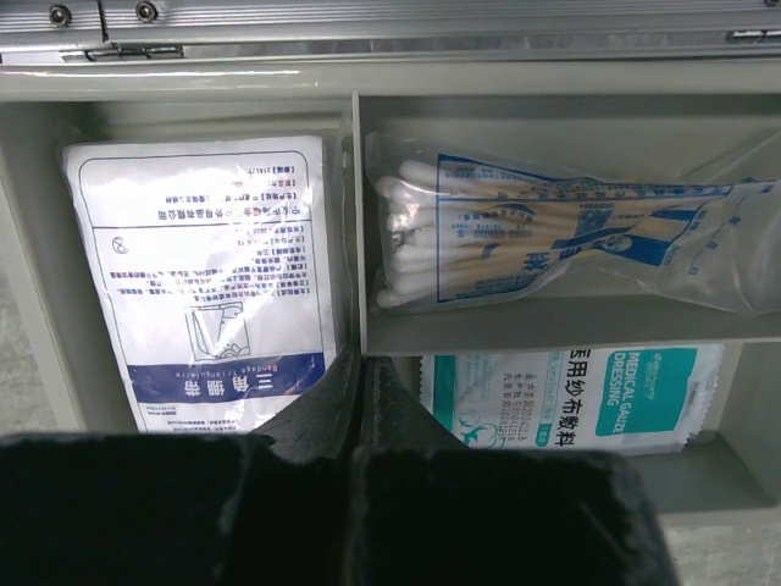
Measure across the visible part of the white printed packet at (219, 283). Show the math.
Actual span ≈ 7.1 cm
Opposite edges: (98, 292), (329, 275)
Apparent span = √((329 − 98)² + (292 − 275)²) = 232 px
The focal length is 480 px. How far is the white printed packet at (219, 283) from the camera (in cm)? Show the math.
Depth = focal length × actual span / apparent span = 480 × 7.1 / 232 = 14.7 cm
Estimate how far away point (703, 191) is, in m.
0.142
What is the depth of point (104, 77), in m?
0.123
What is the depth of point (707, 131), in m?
0.154
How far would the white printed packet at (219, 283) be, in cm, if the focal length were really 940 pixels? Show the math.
Depth = focal length × actual span / apparent span = 940 × 7.1 / 232 = 28.8 cm
